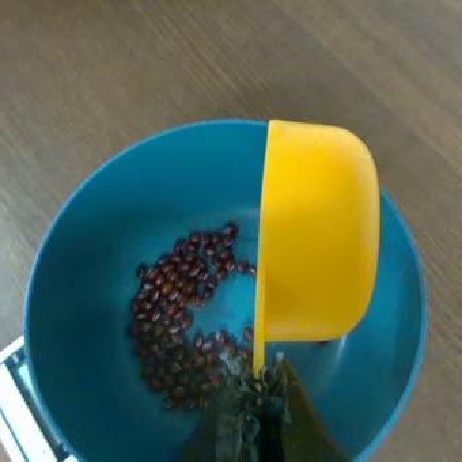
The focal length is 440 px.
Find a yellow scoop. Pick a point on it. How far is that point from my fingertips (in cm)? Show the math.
Where the fingertips would meet: pixel (265, 378), depth ≈ 9.5 cm
Yellow scoop: pixel (320, 188), depth ≈ 10.5 cm
Ahead = object depth − fingertip depth = 10.5 − 9.5 = 1.0 cm
Right of the fingertips ≈ 1.3 cm
Down from the fingertips ≈ -4.2 cm
Straight-line distance = √(ahead² + right² + down²) = √(1.0² + 1.3² + (-4.2)²) = 4.5 cm
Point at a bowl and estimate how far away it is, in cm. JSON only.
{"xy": [178, 185], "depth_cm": 24.4}
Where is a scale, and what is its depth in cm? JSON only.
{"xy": [12, 385], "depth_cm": 25.0}
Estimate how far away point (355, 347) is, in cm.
22.4
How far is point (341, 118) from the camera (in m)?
0.343
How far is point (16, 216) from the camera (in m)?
0.308
